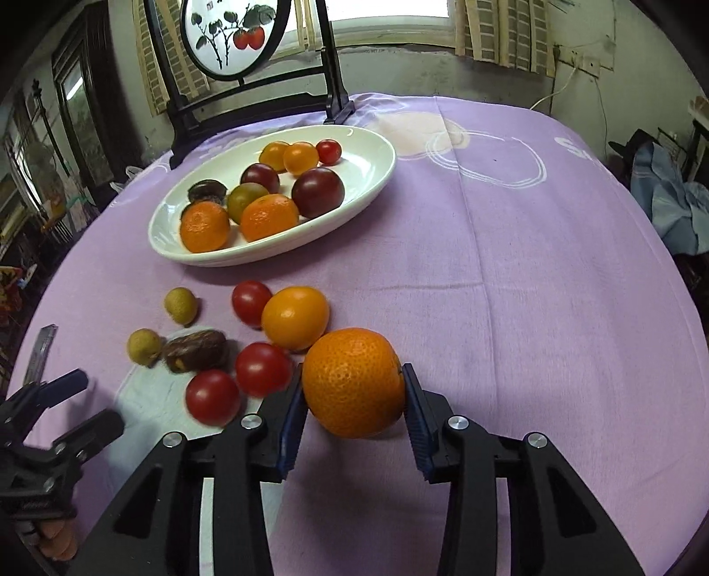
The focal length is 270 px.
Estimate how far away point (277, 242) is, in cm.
15.9
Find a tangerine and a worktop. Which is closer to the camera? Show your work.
Tangerine: pixel (353, 382), depth ≈ 9.1 cm
Worktop: pixel (531, 288), depth ≈ 15.6 cm
Comparison: 9.1 < 15.6
Closer to the camera: tangerine
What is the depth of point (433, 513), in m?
0.093
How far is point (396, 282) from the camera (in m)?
0.175
